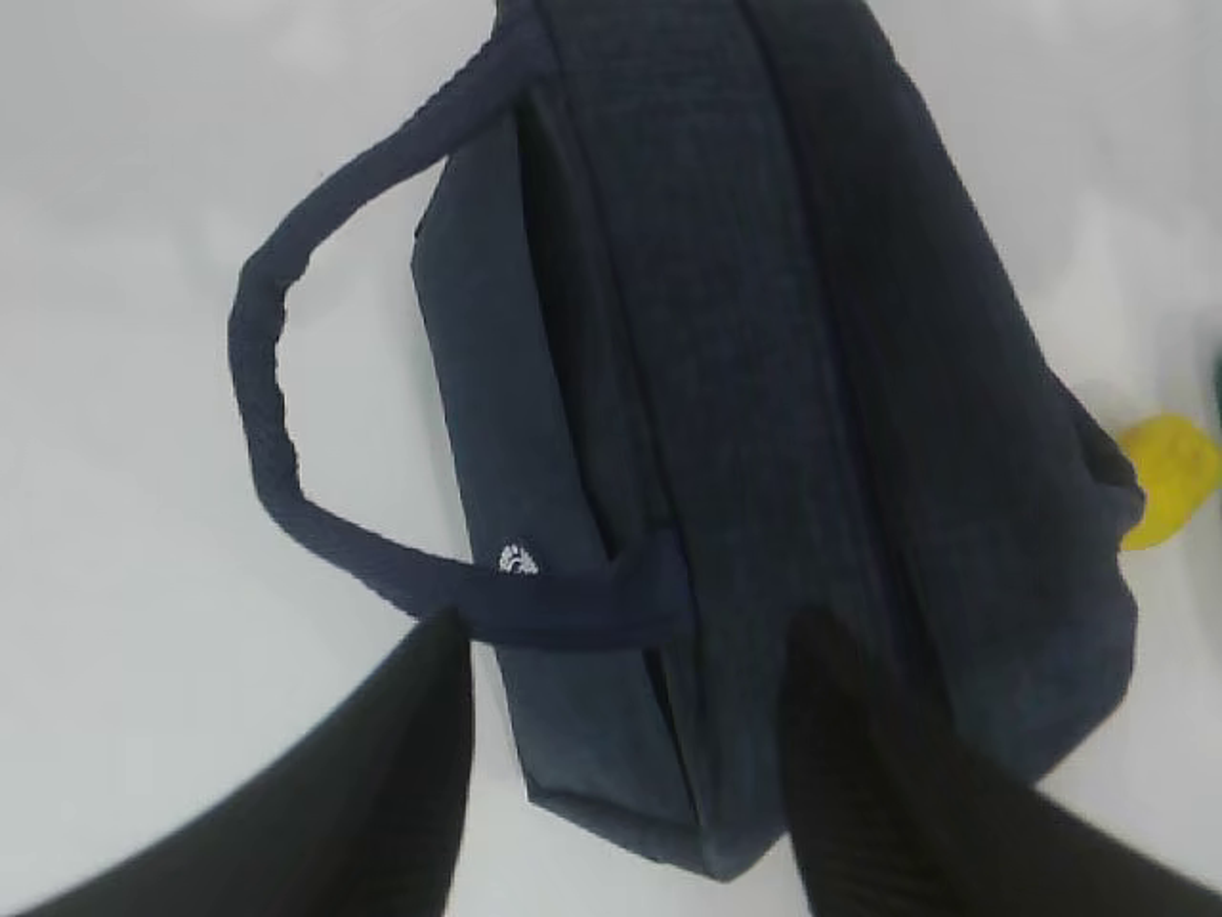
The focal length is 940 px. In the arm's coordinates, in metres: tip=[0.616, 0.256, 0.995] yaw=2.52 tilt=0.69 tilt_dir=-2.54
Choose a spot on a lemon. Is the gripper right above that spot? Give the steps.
Lemon: pixel (1171, 478)
Spot straight below the gripper: (439, 696)
Gap right in the picture ≈ 0.297 m
Gap up in the picture ≈ 0.091 m
Picture right, in the arm's axes = (cos(yaw), sin(yaw)) = (cos(2.52), sin(2.52)) = (-0.813, 0.582)
Picture up, in the arm's axes = (-sin(yaw), cos(yaw)) = (-0.582, -0.813)
Move = gap right × picture right + gap up × picture up = 0.297 × (-0.813, 0.582) + 0.091 × (-0.582, -0.813) = (-0.294, 0.099) m
New position = tip + move = (0.616, 0.256) + (-0.294, 0.099) = (0.322, 0.355) m
Length of the move = √((-0.294)² + 0.099²) = 0.310 m
Lined up (within 0.02 m)? 0.310 ≥ 0.02, so no
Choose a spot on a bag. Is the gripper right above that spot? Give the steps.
Bag: pixel (762, 344)
Spot straight below the gripper: (439, 696)
Gap right in the picture ≈ 0.042 m
Gap up in the picture ≈ 0.069 m
Picture right, in the arm's axes = (cos(yaw), sin(yaw)) = (cos(2.52), sin(2.52)) = (-0.813, 0.582)
Picture up, in the arm's axes = (-sin(yaw), cos(yaw)) = (-0.582, -0.813)
Move = gap right × picture right + gap up × picture up = 0.042 × (-0.813, 0.582) + 0.069 × (-0.582, -0.813) = (-0.074, -0.032) m
New position = tip + move = (0.616, 0.256) + (-0.074, -0.032) = (0.542, 0.224) m
Length of the move = √((-0.074)² + (-0.032)²) = 0.081 m
Lined up (within 0.02 m)? 0.081 ≥ 0.02, so no
